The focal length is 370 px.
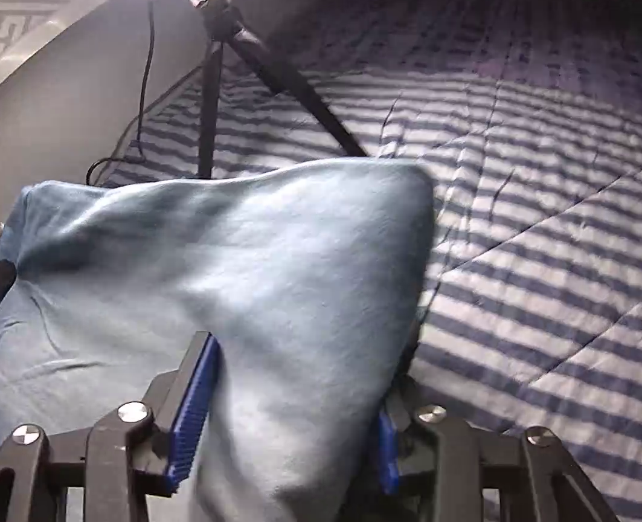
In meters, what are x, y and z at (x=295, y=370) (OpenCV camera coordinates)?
(-0.006, 0.028, 0.095)

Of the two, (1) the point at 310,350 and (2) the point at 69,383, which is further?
(2) the point at 69,383

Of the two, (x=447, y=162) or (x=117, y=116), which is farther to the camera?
(x=117, y=116)

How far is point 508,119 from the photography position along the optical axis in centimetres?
28.0

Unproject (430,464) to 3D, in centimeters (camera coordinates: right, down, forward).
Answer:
(2.3, 4.2, 6.7)

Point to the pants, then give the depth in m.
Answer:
(192, 263), 0.131 m

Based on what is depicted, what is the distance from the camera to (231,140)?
38.2 cm

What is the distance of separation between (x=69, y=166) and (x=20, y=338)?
0.33 meters

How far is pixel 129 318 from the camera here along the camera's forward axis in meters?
0.13

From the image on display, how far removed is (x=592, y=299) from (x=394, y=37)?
397 millimetres

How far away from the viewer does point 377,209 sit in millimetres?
107

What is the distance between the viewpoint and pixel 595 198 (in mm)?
214

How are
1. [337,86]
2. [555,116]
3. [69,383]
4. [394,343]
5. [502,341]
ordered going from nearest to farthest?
[394,343] → [69,383] → [502,341] → [555,116] → [337,86]

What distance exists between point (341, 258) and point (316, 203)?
0.077 ft

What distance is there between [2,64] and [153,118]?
0.806 ft

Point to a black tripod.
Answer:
(258,51)

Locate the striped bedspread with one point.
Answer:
(583, 251)

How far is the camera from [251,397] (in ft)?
0.32

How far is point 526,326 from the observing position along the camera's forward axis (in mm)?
189

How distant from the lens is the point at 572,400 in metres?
0.16
